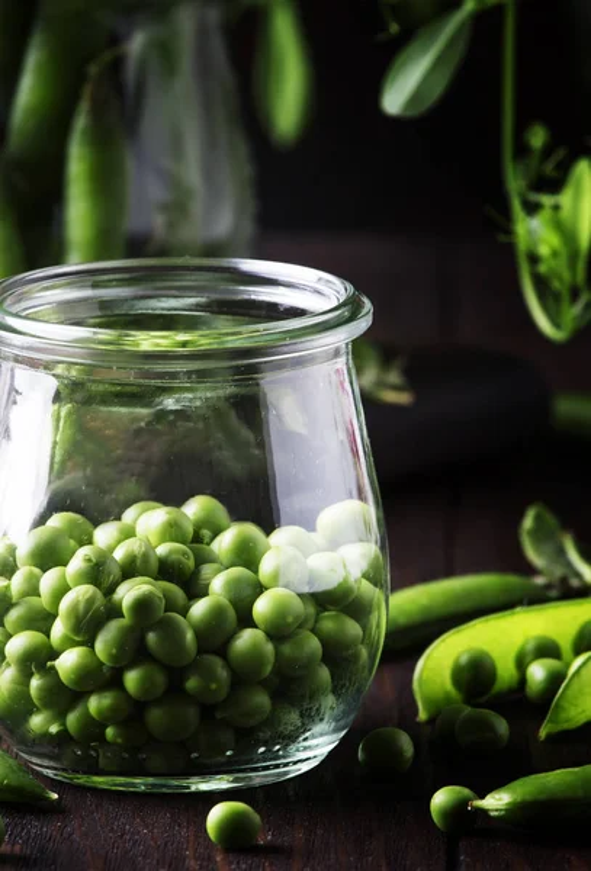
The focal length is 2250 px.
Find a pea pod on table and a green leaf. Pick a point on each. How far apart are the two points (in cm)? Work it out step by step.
Pea pod on table: at (455, 604), depth ≈ 42.2 cm
Green leaf: at (427, 64), depth ≈ 47.3 cm
Difference in the image plane ≈ 11.0 cm
Depth difference = 47.3 - 42.2 = 5.1 cm
Distance = sqrt(difference in the image plane^2 + depth difference^2) = sqrt(11.0^2 + 5.1^2) = 12.1 cm
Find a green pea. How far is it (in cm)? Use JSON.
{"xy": [83, 611], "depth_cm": 35.0}
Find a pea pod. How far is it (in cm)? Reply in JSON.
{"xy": [96, 179], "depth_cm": 52.2}
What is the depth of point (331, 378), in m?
0.368
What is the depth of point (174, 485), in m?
0.372
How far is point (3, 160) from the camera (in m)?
0.545
